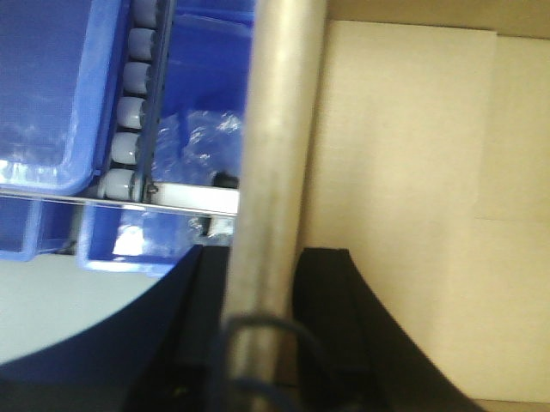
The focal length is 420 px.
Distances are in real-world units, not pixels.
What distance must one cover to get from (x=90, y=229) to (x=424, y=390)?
86.4 centimetres

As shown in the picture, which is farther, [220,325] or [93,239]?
[93,239]

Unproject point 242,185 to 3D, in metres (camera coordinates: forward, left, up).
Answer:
(0.081, 0.004, 0.000)

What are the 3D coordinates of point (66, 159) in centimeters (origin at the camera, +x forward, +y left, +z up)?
(33.0, 15.3, 2.1)

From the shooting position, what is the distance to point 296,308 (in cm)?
9.2

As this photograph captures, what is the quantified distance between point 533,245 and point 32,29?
43.7 centimetres

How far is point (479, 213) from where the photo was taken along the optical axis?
28.5 cm

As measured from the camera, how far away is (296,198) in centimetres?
8.3

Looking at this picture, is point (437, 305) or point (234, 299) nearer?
point (234, 299)

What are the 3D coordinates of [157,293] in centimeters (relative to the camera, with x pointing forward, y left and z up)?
(8.8, 2.2, -2.2)

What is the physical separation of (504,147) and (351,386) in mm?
268

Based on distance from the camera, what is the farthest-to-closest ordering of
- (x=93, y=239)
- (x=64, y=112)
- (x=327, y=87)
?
(x=93, y=239) > (x=64, y=112) > (x=327, y=87)

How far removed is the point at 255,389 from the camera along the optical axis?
0.248 ft

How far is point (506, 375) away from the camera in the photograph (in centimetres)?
28.0

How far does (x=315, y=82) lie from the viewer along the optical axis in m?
0.086

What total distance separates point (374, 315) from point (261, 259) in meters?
0.026

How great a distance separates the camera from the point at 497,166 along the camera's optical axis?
288 mm

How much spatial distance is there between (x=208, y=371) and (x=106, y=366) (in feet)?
0.071

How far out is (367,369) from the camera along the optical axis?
0.227ft

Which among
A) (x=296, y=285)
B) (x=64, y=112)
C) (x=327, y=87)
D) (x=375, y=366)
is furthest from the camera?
(x=64, y=112)

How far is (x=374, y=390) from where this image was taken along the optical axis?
2.58 inches

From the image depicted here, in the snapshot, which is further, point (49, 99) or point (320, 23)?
point (49, 99)

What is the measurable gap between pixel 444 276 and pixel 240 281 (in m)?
0.232
